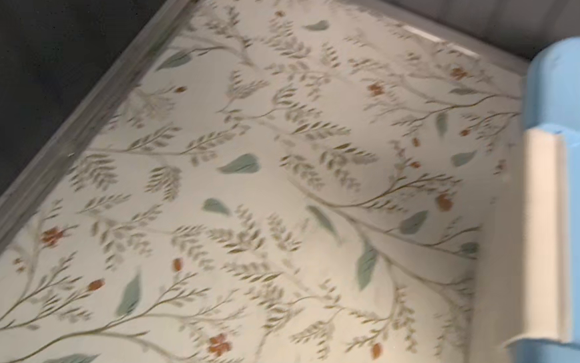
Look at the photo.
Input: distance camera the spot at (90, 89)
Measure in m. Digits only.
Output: 0.497
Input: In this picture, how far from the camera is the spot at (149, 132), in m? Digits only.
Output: 0.417
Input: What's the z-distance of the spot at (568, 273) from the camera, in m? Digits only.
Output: 0.159
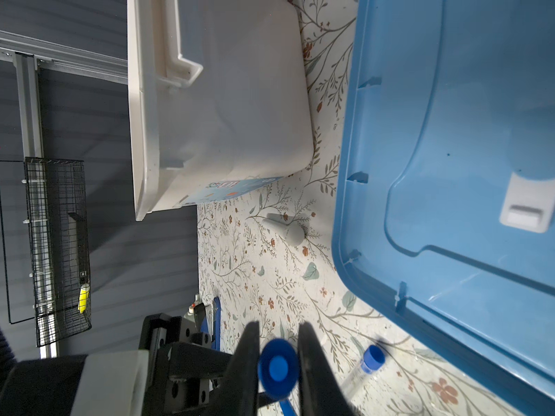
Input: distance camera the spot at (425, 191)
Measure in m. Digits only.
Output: 0.164
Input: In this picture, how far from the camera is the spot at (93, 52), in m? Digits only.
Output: 0.576
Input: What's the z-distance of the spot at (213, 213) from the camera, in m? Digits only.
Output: 0.598
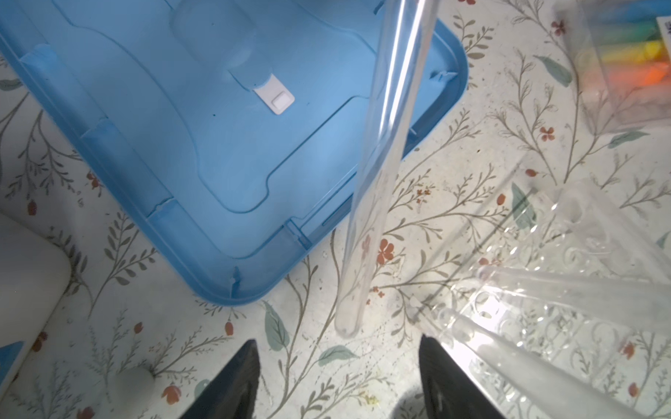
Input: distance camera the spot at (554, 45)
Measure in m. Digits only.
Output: 0.198
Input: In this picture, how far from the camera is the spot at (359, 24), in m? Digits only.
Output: 0.195
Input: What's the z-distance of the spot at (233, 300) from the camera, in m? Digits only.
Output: 0.162
